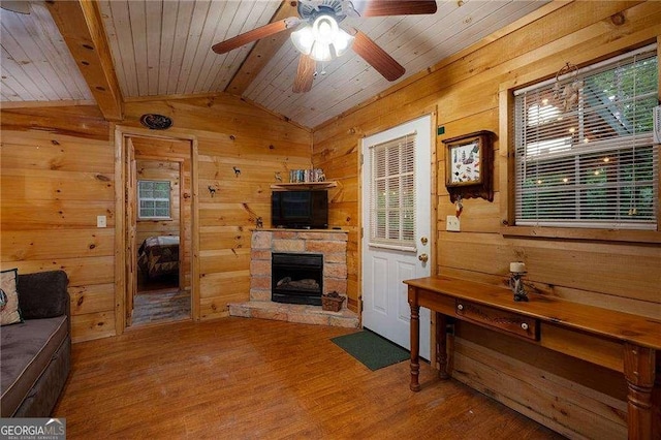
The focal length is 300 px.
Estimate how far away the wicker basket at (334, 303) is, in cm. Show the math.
Edge pixels: (321, 300), (344, 300)
Physical size ≈ 26.4 cm
Size in pixels = 344 - 321 = 23 px
Depth = focal length · physical size / size in pixels = 300 · 26.4 / 23 = 344.3 cm
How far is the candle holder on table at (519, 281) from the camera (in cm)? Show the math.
Edge pixels: (517, 261), (520, 301)
Physical size ≈ 22.5 cm
Size in pixels = √((520 - 517)² + (301 - 261)²) = 40 px
Depth = focal length · physical size / size in pixels = 300 · 22.5 / 40 = 168.8 cm
